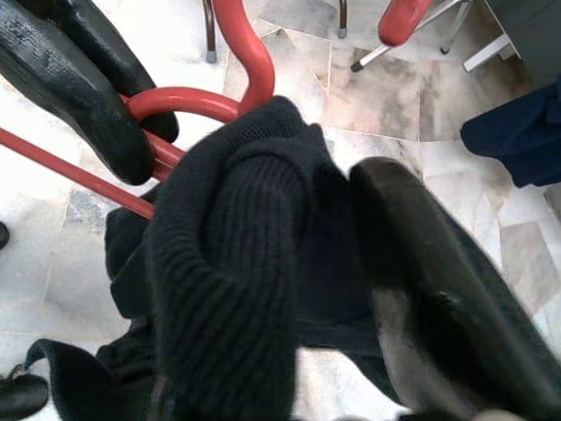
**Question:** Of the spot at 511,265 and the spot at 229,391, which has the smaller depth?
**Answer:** The spot at 229,391.

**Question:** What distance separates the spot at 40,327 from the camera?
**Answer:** About 27.8 inches.

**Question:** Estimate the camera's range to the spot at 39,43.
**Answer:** About 4.5 inches.

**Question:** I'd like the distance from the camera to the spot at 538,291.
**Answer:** About 48.0 inches.

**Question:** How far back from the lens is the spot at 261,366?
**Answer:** About 2.7 inches.

